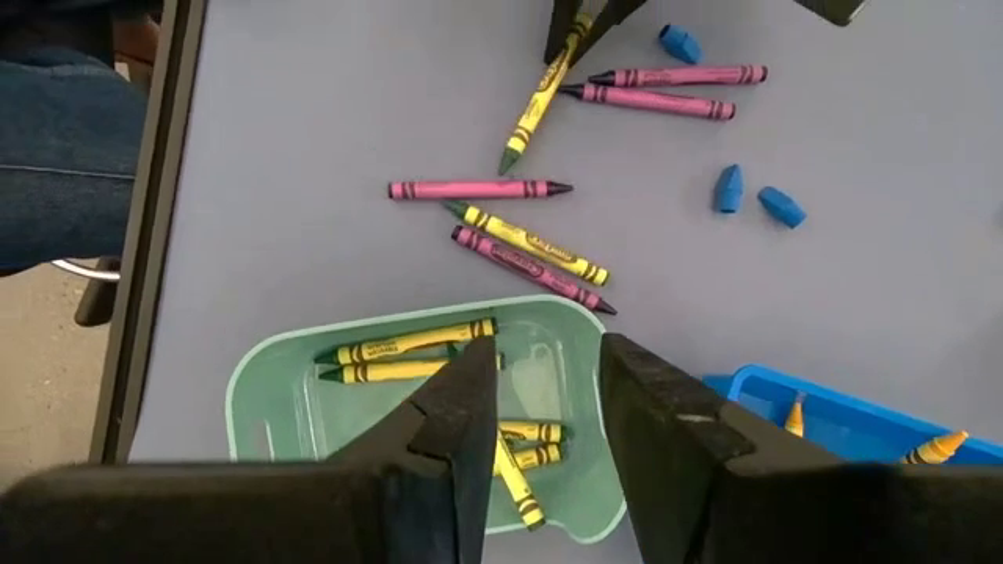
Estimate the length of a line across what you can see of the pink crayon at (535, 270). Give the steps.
True size: about 9.0 cm
Edge pixels: (455, 230), (614, 311)
Apparent size = sqrt((614 - 455)^2 + (311 - 230)^2) = 178 px
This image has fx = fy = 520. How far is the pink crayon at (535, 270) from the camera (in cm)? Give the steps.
Depth = focal length * true size / apparent size = 520 * 9.0 / 178 = 26.3 cm
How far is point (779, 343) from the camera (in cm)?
26.9
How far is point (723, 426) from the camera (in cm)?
6.7
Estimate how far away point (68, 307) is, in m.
1.005
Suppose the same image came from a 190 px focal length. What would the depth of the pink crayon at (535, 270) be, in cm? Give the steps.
Depth = focal length * true size / apparent size = 190 * 9.0 / 178 = 9.6 cm
